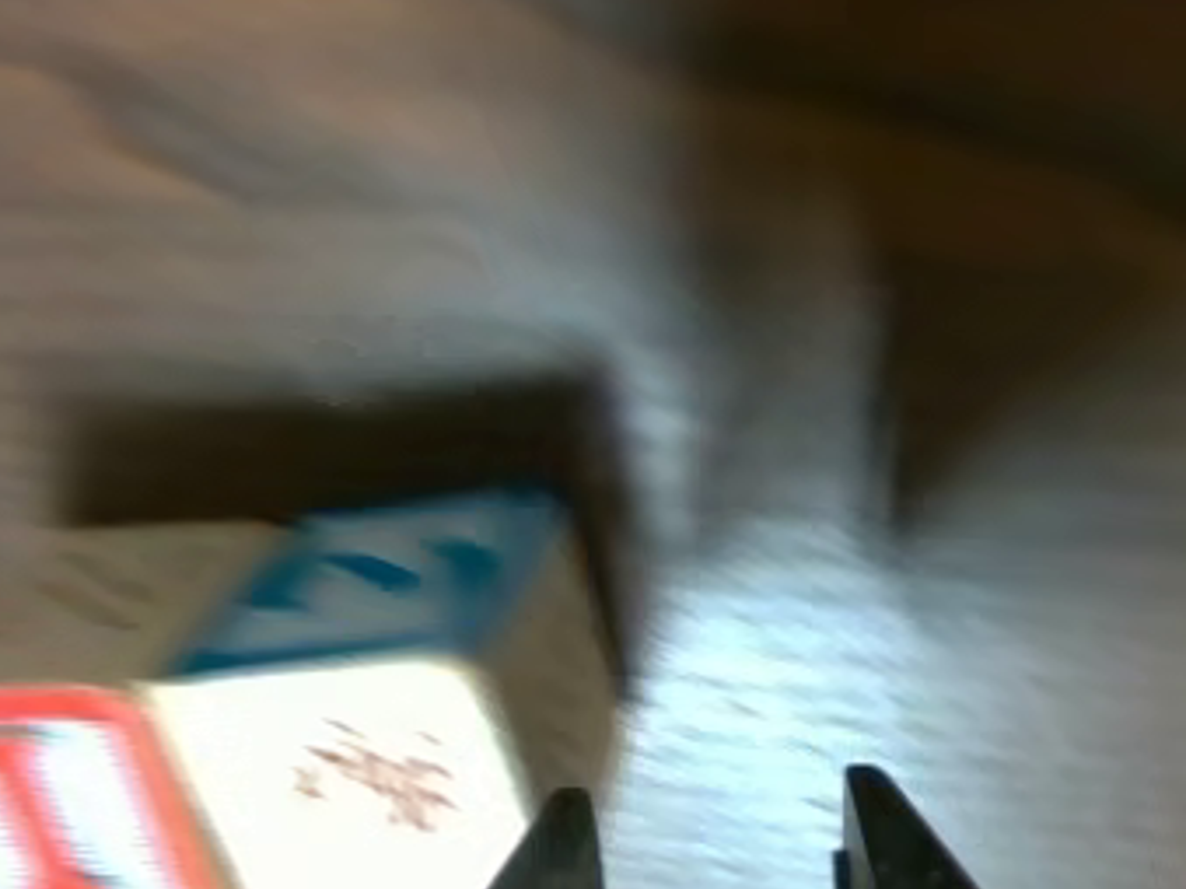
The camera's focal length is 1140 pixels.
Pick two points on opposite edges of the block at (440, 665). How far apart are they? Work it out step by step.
Actual size ≈ 4.3 cm
Edge pixels: (236, 878), (571, 529)
Size in pixels = √((571 - 236)² + (878 - 529)²) = 484 px
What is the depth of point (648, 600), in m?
0.117
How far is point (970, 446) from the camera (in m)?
0.105
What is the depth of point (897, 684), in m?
0.117
